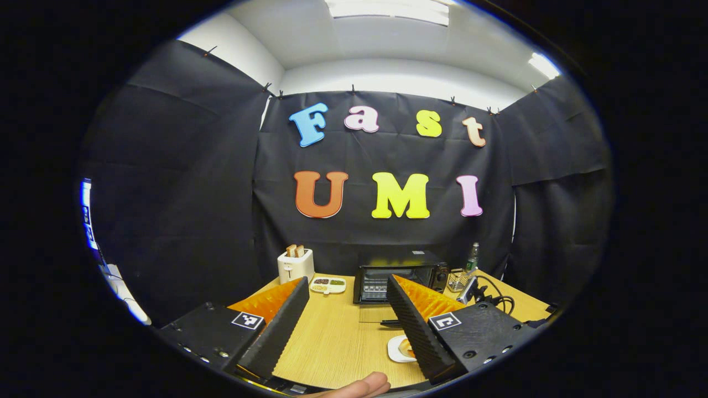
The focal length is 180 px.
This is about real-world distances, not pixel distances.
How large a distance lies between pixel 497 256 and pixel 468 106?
3.924 ft

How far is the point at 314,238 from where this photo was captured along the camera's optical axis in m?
0.92

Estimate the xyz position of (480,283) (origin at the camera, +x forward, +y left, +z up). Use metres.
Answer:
(0.569, -0.596, -0.423)

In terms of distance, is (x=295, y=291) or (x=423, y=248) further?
(x=423, y=248)

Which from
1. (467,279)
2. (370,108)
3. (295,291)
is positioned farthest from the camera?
(370,108)

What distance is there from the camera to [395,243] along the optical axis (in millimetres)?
898

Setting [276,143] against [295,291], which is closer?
[295,291]

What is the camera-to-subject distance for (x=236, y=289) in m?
0.69

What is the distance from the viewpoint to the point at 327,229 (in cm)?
92.4

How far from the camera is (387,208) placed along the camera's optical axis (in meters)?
0.94

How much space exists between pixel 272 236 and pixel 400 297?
3.149 feet

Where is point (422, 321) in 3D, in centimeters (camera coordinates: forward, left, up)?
(6.8, -3.8, -7.2)

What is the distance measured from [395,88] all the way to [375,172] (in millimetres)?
801

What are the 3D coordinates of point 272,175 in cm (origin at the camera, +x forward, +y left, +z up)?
(89.6, 43.4, 17.0)

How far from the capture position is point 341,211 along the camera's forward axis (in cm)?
93.7

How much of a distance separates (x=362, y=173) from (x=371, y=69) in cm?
105.6

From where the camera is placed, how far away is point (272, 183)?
89.4 centimetres

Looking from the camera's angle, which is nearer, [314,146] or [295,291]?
[295,291]

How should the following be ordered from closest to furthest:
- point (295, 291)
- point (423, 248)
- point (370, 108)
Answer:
point (295, 291)
point (423, 248)
point (370, 108)

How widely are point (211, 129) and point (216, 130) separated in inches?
1.34

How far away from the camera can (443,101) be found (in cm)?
94.4

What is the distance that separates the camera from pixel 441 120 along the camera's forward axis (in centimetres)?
96.0

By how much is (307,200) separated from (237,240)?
0.46 meters
